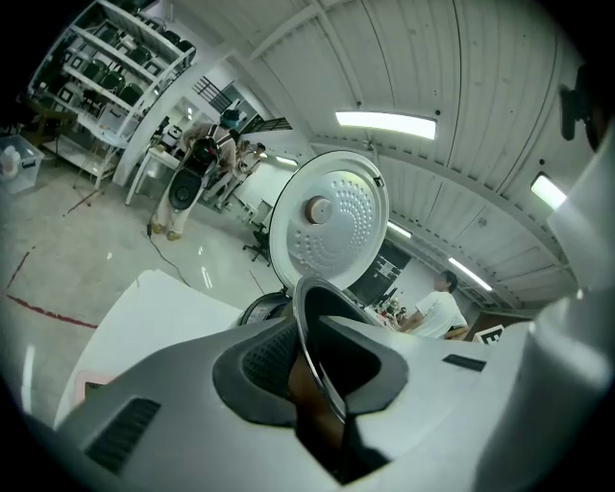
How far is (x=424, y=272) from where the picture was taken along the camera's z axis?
3.729m

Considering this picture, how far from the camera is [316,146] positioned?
2.930m

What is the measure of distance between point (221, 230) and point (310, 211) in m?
3.045

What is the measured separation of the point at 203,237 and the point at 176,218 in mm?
722

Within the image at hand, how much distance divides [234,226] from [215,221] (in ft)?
1.523

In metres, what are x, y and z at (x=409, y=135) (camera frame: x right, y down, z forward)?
(1.309, -1.421, 1.386)

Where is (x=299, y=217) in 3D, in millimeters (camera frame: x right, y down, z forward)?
(-13, -39, 202)

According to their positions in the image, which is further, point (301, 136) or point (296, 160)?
point (296, 160)

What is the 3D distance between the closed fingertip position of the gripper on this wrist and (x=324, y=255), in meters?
0.154

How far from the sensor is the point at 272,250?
186 millimetres

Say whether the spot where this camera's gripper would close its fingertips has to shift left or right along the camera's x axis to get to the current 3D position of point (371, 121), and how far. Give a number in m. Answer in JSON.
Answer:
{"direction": "right", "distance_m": 0.676}

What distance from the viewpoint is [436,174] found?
1.397 metres

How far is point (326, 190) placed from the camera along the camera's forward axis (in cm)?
20.7

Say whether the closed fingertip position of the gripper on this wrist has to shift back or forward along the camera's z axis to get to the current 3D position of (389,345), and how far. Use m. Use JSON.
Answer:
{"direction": "back", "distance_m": 0.050}

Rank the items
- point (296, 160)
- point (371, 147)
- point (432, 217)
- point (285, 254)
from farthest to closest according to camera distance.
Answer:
1. point (296, 160)
2. point (432, 217)
3. point (371, 147)
4. point (285, 254)

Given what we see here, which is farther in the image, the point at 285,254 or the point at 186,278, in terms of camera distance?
the point at 186,278

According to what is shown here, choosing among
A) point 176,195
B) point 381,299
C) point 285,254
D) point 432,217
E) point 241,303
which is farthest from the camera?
point 432,217

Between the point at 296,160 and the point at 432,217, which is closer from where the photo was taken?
the point at 432,217

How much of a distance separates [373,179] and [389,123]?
157.7 centimetres

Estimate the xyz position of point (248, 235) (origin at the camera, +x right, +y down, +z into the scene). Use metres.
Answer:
(-1.388, -0.222, 3.205)

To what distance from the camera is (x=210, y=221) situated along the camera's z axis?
8.388 feet

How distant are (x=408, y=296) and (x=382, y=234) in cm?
477.0

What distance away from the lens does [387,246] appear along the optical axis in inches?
177.09

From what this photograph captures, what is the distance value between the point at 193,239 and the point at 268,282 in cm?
130.7

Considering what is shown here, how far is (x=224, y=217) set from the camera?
2892mm

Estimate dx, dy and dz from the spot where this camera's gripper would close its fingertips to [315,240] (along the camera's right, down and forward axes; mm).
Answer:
(3, -61, 125)

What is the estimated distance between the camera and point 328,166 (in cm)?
18.5
